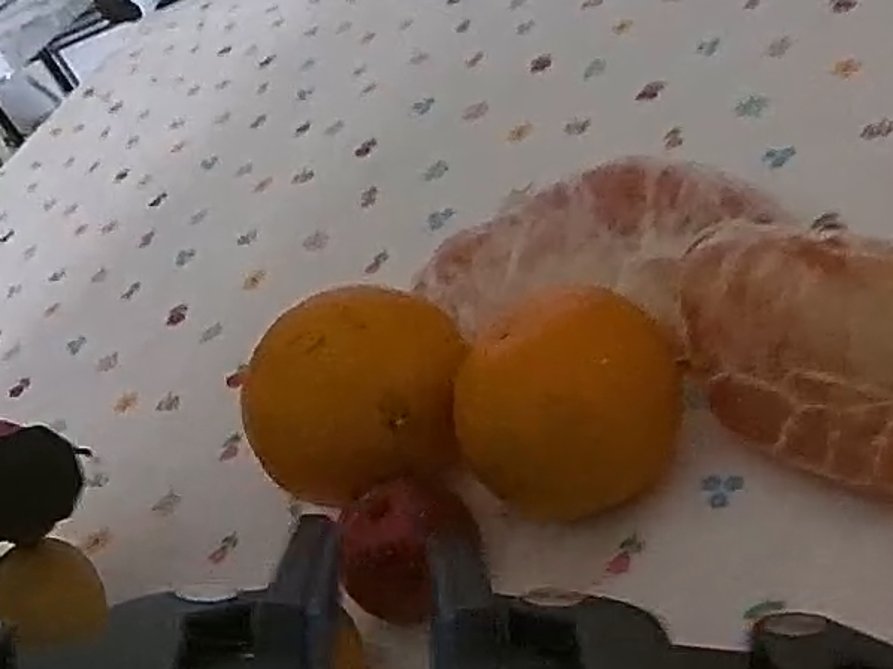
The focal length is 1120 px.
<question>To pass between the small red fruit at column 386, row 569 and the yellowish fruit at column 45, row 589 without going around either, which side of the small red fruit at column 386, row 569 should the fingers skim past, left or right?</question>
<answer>left</answer>
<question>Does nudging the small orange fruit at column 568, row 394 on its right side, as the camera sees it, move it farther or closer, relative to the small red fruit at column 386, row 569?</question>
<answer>closer</answer>
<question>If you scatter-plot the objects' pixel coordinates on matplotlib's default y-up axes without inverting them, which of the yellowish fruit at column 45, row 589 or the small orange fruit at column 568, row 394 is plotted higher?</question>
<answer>the yellowish fruit</answer>
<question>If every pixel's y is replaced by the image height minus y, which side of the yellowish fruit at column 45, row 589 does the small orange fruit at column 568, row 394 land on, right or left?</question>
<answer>right</answer>
